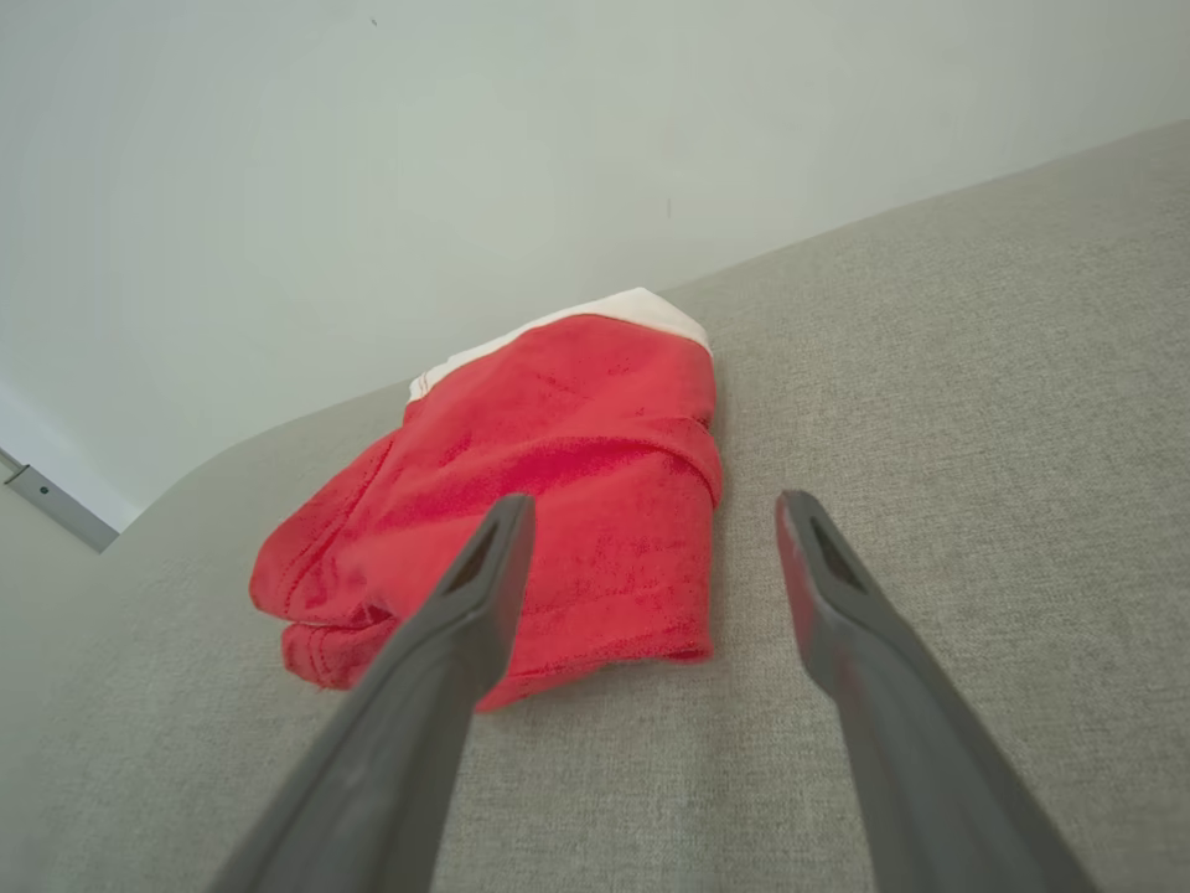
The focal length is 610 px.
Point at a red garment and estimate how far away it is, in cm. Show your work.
Pixel: (560, 419)
Opposite edges: (251, 577), (720, 467)
Span in the image = √((720 − 251)² + (577 − 467)²) = 482 px
Physical span ≈ 16.3 cm
Distance from the camera = focal length × physical span / span in the image = 610 × 16.3 / 482 = 20.6 cm
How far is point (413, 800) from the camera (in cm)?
6.3
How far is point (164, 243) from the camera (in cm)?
67.7
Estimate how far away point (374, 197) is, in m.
0.60
